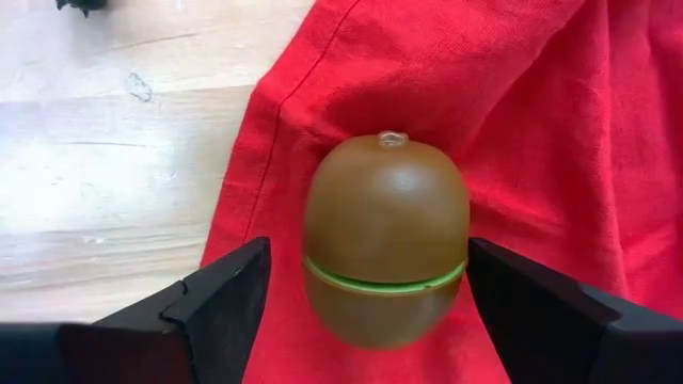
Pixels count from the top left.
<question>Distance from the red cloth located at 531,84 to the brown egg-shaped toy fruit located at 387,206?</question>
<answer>6.9 centimeters</answer>
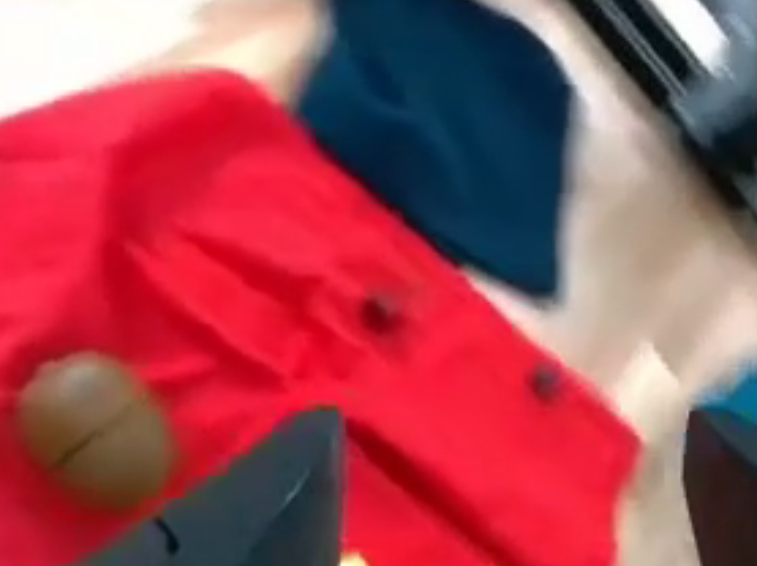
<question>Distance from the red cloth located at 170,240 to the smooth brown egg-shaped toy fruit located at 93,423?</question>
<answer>12.4 centimeters</answer>
